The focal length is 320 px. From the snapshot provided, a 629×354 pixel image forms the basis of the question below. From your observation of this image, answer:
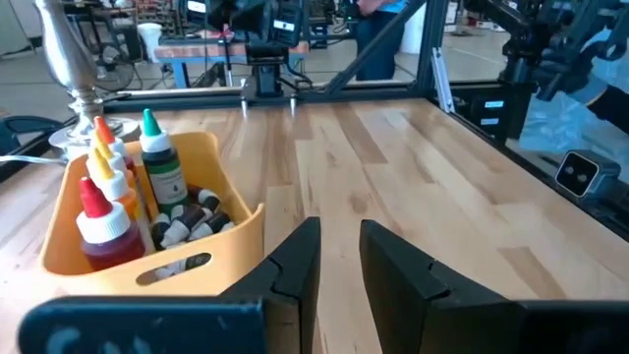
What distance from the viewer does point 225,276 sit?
0.234 metres

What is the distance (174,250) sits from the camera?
0.195 metres

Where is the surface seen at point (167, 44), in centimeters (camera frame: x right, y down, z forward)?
(-82.2, -74.5, 174.5)

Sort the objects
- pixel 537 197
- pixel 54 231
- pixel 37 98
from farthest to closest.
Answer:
pixel 37 98 → pixel 537 197 → pixel 54 231

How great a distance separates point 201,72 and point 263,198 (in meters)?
1.888

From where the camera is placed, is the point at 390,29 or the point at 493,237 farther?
the point at 390,29

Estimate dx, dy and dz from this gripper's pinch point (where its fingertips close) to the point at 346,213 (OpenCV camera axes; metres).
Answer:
(0.024, 0.020, 0.255)

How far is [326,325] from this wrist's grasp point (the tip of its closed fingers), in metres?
0.159

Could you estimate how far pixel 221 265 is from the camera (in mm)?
226

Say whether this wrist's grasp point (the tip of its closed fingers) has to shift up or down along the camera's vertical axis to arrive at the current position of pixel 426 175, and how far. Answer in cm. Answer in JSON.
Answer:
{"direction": "up", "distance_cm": 2.5}

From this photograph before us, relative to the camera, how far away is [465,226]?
0.338 m

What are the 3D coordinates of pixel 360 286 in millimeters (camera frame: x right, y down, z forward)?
(37, 92, 272)

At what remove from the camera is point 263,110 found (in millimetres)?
693

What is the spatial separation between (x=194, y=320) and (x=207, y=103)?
74.4 cm

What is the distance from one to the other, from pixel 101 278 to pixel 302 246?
0.164m

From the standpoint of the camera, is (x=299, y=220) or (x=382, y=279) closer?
(x=382, y=279)

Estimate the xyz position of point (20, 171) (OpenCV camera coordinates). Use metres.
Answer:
(-0.442, -0.012, 0.470)

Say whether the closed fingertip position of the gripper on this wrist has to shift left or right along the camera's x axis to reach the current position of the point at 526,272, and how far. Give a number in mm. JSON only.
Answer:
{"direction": "right", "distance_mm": 176}

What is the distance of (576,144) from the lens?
96.97 inches

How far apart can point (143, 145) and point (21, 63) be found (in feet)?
20.995

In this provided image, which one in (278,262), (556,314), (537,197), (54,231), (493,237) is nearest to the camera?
(556,314)

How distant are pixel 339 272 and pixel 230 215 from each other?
0.454 ft

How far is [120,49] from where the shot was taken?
406.9 centimetres

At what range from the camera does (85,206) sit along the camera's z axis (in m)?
0.196

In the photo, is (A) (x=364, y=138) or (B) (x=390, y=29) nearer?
(A) (x=364, y=138)

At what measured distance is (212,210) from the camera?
0.341 metres

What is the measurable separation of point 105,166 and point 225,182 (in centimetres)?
12.9
